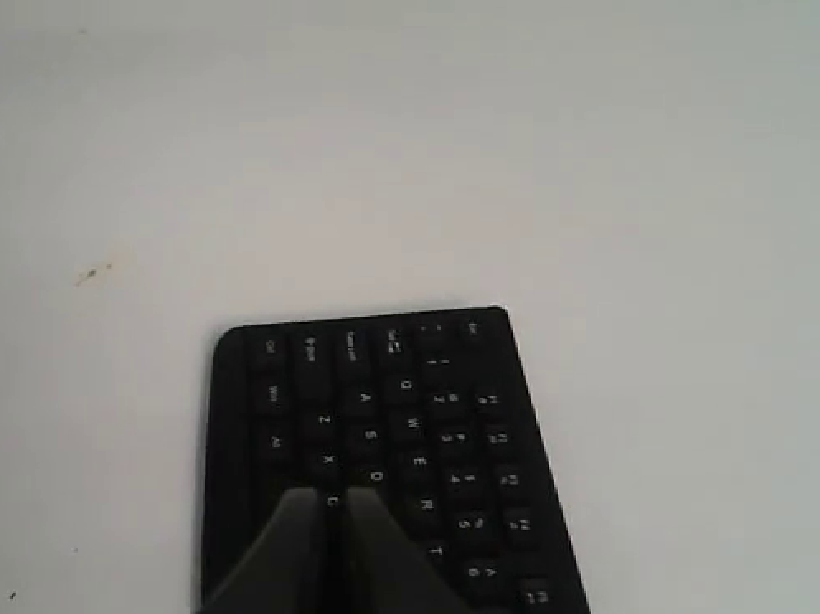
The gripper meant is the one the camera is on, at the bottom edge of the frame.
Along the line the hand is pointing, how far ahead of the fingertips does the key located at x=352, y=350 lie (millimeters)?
245 millimeters forward.

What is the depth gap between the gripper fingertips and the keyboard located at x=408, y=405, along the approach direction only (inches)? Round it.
Around 9 inches to go.

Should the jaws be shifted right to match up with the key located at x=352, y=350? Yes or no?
yes

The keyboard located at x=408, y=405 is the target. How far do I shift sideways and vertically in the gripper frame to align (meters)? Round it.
Move the gripper 0.04 meters to the right and 0.07 meters down.

